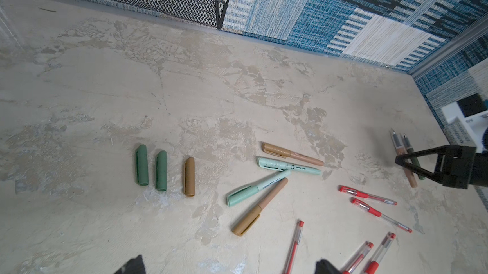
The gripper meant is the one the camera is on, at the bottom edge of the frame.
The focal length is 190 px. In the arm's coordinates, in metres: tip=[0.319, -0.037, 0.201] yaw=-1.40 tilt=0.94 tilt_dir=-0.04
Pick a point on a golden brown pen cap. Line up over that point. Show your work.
Golden brown pen cap: at (189, 163)
Spot straight below the gripper: (187, 264)
Gap right in the picture ≈ -0.011 m
Gap up in the picture ≈ 0.133 m
Picture right, in the arm's axes = (cos(yaw), sin(yaw)) = (cos(-1.40), sin(-1.40)) = (0.170, -0.985)
Picture up, in the arm's axes = (-sin(yaw), cos(yaw)) = (0.985, 0.170)
Move = gap right × picture right + gap up × picture up = -0.011 × (0.170, -0.985) + 0.133 × (0.985, 0.170) = (0.129, 0.033) m
Target = tip + move = (0.319, -0.037) + (0.129, 0.033) = (0.448, -0.004) m
Length of the move = √(0.129² + 0.033²) = 0.133 m
Lined up before moving (within 0.02 m)? 0.133 ≥ 0.02, so no
